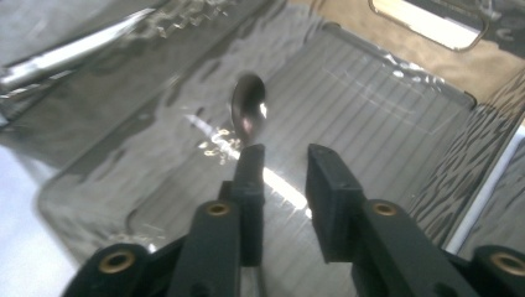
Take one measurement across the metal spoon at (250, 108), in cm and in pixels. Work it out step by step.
Physical span ≈ 3.0 cm
Edges: (232, 110), (267, 108)
Span in pixels = √((267 − 232)² + (110 − 108)²) = 35 px
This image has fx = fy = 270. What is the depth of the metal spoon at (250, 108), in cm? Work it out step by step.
Distance = focal length × physical span / span in pixels = 270 × 3.0 / 35 = 23.1 cm
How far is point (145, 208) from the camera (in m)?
0.196
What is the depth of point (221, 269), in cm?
5.0
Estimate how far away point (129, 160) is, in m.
0.160
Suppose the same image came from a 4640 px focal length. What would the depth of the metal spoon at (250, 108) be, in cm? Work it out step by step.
Distance = focal length × physical span / span in pixels = 4640 × 3.0 / 35 = 397.7 cm
